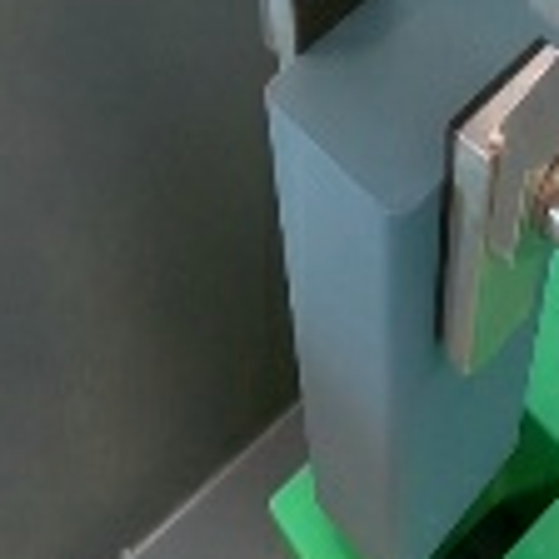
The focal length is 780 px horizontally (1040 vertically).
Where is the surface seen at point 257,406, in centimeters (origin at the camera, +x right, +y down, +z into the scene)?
(-0.8, 3.6, 29.3)

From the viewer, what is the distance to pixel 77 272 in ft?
0.836

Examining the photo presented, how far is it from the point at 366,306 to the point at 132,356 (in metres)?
0.152

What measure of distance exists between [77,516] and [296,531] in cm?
9.4

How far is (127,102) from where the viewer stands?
253mm

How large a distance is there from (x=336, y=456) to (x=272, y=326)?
0.403 feet

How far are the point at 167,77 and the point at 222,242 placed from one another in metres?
0.045

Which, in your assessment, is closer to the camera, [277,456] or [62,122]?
[62,122]

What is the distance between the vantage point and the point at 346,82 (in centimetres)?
12.9

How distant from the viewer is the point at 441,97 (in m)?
0.124

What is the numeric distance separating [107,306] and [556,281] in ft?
0.471

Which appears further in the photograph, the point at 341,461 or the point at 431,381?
the point at 341,461

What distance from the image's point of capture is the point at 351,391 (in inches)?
5.86

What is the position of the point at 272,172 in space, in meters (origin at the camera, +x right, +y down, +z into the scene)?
(-0.002, -0.028, 0.279)

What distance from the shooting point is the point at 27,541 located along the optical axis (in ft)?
0.862

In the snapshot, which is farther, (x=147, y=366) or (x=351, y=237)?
(x=147, y=366)

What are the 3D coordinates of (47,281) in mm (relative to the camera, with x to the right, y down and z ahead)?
(-71, 1, 251)

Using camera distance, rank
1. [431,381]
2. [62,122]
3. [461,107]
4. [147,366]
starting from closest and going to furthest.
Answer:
[461,107] < [431,381] < [62,122] < [147,366]

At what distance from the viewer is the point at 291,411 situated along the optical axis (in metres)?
0.298

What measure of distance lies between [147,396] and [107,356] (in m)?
0.018

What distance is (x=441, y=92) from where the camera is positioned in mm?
124

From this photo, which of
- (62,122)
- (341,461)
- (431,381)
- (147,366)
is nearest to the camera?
(431,381)

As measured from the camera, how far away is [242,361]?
28.7cm
